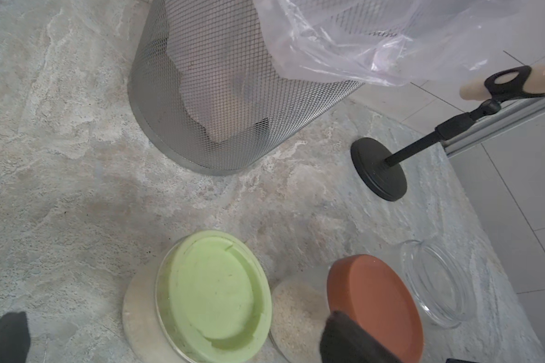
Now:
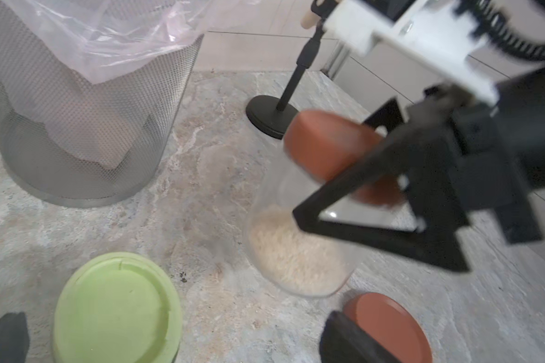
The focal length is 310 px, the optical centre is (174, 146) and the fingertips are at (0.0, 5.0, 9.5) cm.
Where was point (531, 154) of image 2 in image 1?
out of view
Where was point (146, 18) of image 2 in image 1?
[364, 38]
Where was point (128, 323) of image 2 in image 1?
[222, 301]
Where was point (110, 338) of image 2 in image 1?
[204, 304]
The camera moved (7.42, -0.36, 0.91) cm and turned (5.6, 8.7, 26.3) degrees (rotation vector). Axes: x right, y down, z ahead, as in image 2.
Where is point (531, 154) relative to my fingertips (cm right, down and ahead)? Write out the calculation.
In image 1: out of view, so can't triangulate
Depth by eye ≈ 14.6 cm
Right of the camera = (x - centre x) × depth / focal length = (531 - 174) × 14.6 / 310 = 16.8 cm
Down from the camera = (y - centre y) × depth / focal length = (154 - 146) × 14.6 / 310 = 0.4 cm
Offset = (right, down, depth) - fingertips = (16.8, 0.4, 14.6) - (0.0, 5.0, 9.5) = (16.8, -4.6, 5.1) cm
Is that point where the fingertips would close? no
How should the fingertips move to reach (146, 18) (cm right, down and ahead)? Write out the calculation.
In image 1: (364, 38)
Lens distortion: small
Corrected for the turn = (364, 38) rotated by (-5.6, -8.7, -26.3) degrees = (248, 20)
Disparity in x = 248 - 146 = 102 px
Pixels from centre = 248 - 174 = 74 px
Depth = (focal length × move right - pixels from centre × move ahead) / disparity = (310 × 7.42 - 74 × 0.91) / 102 = (2300.2 - 67.34) / 102 = 2232.86 / 102 = 21.9 cm
Right of the camera ≈ -2.0 cm
Down from the camera ≈ -8.5 cm
Offset = (right, down, depth) - fingertips = (-2.0, -8.5, 21.9) - (0.0, 5.0, 9.5) = (-2.0, -13.5, 12.4) cm
Is that point where the fingertips would close? no
